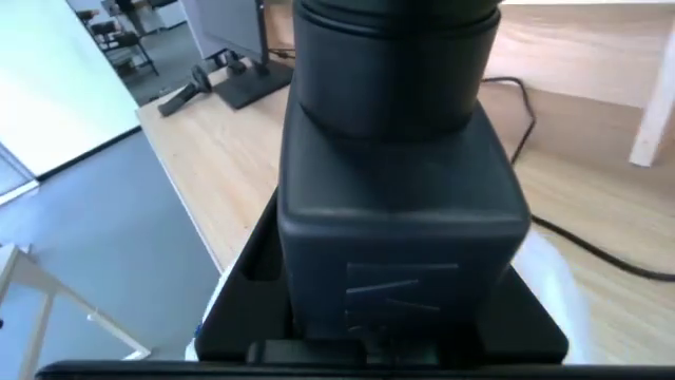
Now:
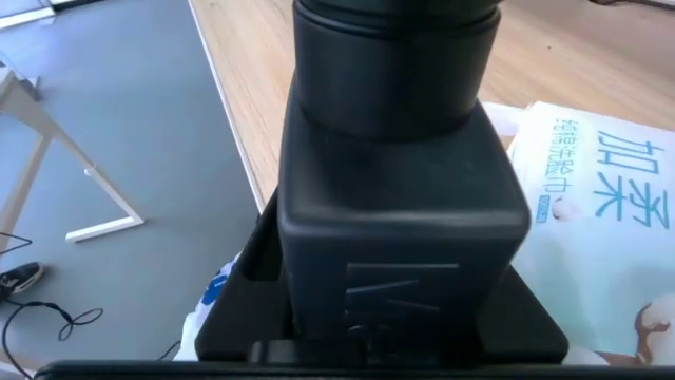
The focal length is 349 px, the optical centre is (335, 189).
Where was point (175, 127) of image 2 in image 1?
[165, 254]
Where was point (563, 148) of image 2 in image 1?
hidden
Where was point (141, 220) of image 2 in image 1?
[148, 351]
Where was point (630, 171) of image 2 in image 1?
hidden
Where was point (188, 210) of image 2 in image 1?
[190, 328]
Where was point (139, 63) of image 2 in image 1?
[123, 206]
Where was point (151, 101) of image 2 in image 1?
[138, 237]
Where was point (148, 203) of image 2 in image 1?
[151, 332]
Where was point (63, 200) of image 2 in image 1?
[68, 353]
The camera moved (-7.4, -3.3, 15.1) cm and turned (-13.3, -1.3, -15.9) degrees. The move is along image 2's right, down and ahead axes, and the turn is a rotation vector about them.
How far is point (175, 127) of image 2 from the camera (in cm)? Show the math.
In image 1: (165, 254)
Lens distortion: small
Without the rotation = (165, 254) rotated by (13.3, 1.3, 15.9) degrees = (175, 126)
Disparity in y = 126 - 127 = -1 px, too small to triangulate
Estimated depth ≈ 174.0 cm
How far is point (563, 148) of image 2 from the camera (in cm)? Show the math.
In image 1: hidden, so can't triangulate
Estimated depth ≈ 15.8 cm
